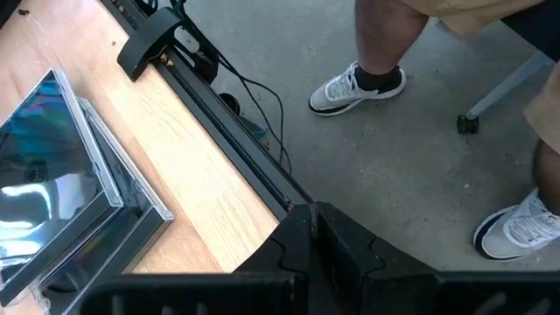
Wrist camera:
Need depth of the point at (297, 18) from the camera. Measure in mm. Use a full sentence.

The z-distance from the camera to the point at (297, 18) is 1026 mm.

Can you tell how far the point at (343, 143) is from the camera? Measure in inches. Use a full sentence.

The point at (343, 143) has a depth from the camera of 34.9 in.

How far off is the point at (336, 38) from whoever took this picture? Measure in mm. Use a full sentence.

In camera coordinates, the point at (336, 38) has a depth of 965 mm.

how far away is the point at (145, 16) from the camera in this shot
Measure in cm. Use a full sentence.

Measured from the camera, the point at (145, 16) is 23.8 cm away.

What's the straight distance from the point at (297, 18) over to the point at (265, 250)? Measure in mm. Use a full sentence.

Taking depth into account, the point at (297, 18) and the point at (265, 250) are 1099 mm apart.

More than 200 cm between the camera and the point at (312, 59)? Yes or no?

No.

